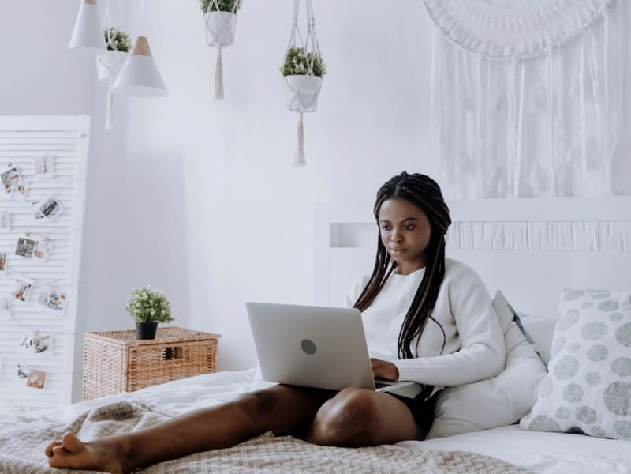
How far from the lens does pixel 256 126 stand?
10.2ft

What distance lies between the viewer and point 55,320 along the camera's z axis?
310 centimetres

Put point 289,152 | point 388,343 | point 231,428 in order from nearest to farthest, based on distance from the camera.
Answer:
point 231,428 < point 388,343 < point 289,152

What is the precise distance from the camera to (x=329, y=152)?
2895 millimetres

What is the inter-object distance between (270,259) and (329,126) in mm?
591

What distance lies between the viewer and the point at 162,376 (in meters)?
2.84

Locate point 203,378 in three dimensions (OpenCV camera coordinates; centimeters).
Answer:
(-34, 43, 228)

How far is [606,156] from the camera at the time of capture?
2.20 meters

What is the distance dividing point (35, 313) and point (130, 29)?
4.59 ft

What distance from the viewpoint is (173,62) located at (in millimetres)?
3398

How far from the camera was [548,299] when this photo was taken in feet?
7.26

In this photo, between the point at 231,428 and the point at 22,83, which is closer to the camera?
the point at 231,428

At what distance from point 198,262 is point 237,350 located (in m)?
0.43

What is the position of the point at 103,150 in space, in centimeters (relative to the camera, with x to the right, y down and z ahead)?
(-101, -41, 359)

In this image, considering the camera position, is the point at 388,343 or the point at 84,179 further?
the point at 84,179

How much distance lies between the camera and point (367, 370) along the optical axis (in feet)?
5.20

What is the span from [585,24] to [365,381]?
135 cm

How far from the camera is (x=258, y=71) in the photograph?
3.11 meters

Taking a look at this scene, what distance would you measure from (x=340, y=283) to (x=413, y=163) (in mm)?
496

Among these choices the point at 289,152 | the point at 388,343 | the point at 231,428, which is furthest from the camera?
the point at 289,152

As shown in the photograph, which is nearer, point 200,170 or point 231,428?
point 231,428

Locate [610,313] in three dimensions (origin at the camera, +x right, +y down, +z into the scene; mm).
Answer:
(686, 177, 1754)

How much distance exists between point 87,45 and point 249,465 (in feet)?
5.40
